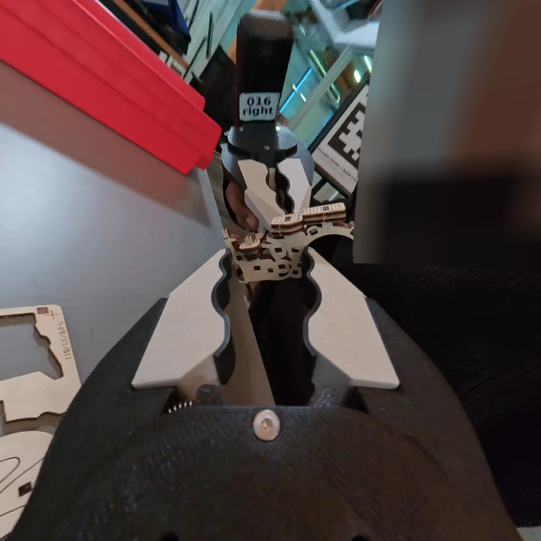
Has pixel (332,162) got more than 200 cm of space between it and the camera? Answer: no
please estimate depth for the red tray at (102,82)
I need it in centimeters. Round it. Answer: 29 cm
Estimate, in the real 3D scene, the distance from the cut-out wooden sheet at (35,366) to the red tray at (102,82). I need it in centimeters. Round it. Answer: 35 cm
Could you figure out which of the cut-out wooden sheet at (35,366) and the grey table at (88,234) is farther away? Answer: the grey table
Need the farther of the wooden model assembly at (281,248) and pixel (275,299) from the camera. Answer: pixel (275,299)
